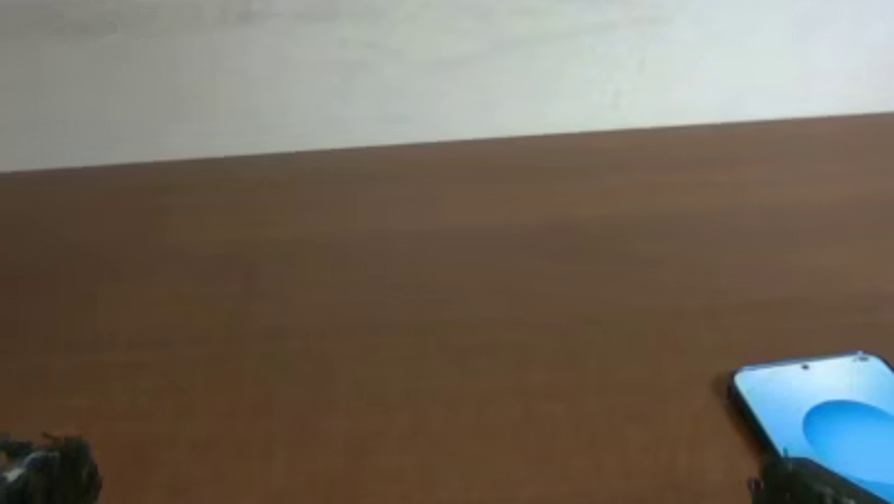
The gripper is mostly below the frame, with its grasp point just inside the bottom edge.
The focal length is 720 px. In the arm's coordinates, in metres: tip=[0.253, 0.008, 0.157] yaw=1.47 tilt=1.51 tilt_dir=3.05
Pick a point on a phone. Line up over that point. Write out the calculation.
Phone: pixel (832, 411)
Spot straight below the gripper: below the image
Offset right in the image ≈ 0.161 m
Offset up in the image ≈ 0.170 m
Image right, in the arm's axes = (cos(yaw), sin(yaw)) = (cos(1.47), sin(1.47)) = (0.101, 0.995)
Image up, in the arm's axes = (-sin(yaw), cos(yaw)) = (-0.995, 0.101)
Move = offset right · image right + offset up · image up = 0.161 · (0.101, 0.995) + 0.170 · (-0.995, 0.101) = (-0.153, 0.177) m
New position = tip + move = (0.253, 0.008) + (-0.153, 0.177) = (0.100, 0.185) m
Distance to move = √((-0.153)² + 0.177²) = 0.234 m
Lined up already (within 0.02 m)? 0.234 ≥ 0.02, so no
